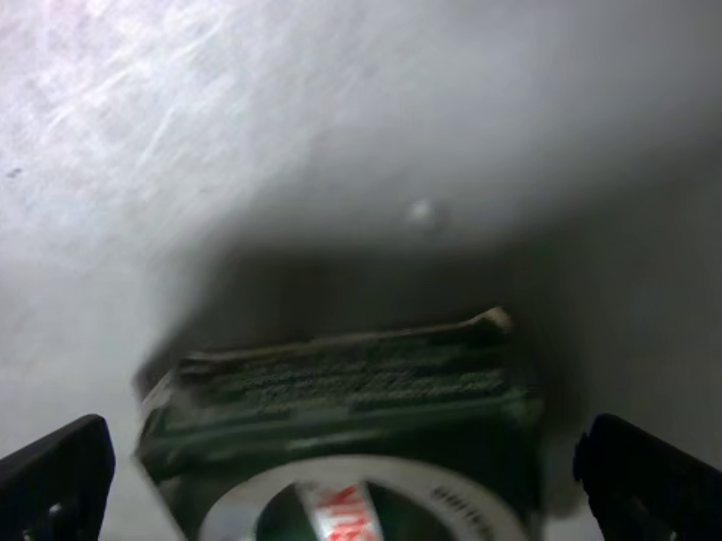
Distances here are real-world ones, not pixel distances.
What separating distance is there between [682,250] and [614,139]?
2.4 cm

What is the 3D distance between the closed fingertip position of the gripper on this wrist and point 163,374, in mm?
38

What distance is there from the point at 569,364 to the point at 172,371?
0.075 metres

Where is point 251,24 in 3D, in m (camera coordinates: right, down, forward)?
(-0.015, -0.033, 0.065)

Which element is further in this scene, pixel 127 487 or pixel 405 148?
pixel 127 487

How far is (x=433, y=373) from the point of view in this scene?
0.081m

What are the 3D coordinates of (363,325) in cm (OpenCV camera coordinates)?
(0.0, 1.0, 9.1)

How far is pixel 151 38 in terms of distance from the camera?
0.066m

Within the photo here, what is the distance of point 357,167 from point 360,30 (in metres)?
0.019

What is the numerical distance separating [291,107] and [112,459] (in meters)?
0.079

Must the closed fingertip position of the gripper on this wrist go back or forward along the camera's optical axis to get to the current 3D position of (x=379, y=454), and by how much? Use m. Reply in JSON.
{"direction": "back", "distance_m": 0.021}

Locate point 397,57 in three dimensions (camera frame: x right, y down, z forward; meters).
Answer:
(0.005, -0.029, 0.067)

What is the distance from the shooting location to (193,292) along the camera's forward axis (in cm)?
8.8

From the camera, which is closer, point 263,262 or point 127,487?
point 263,262

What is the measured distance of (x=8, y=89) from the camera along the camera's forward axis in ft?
0.229

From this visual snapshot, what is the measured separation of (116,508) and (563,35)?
0.136 metres

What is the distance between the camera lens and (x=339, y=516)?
79 millimetres

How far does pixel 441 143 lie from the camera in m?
0.072

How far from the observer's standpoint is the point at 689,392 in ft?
0.318

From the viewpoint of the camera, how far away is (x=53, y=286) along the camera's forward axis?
0.287ft

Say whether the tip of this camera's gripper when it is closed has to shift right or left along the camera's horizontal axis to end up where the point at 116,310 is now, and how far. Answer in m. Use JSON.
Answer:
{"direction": "left", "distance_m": 0.041}

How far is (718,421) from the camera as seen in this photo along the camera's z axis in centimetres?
10.1

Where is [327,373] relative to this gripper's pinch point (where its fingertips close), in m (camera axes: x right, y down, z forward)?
(-0.001, -0.016, -0.011)
